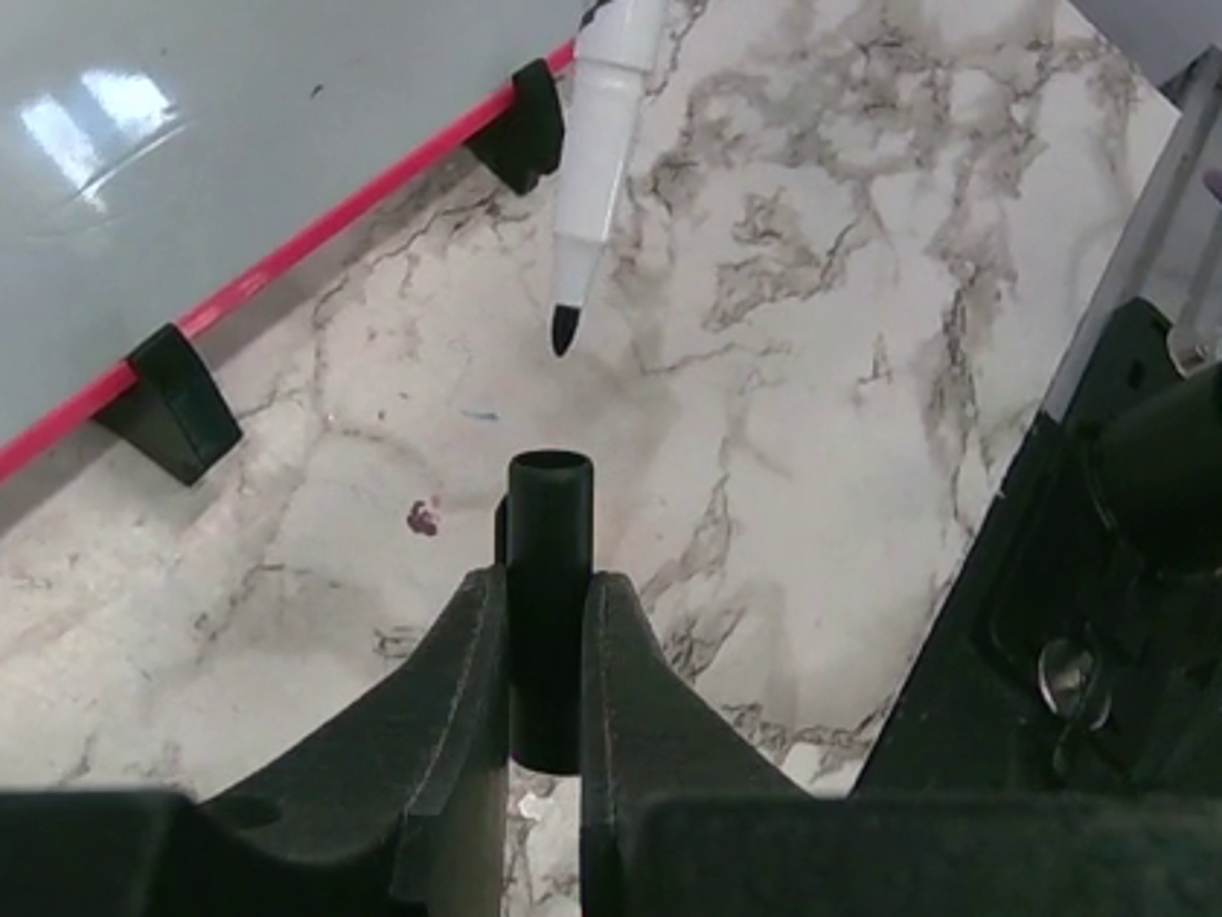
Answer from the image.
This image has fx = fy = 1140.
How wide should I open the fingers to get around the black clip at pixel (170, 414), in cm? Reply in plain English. Maybe 2.8 centimeters.
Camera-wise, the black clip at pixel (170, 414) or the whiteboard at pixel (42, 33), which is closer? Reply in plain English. It's the whiteboard.
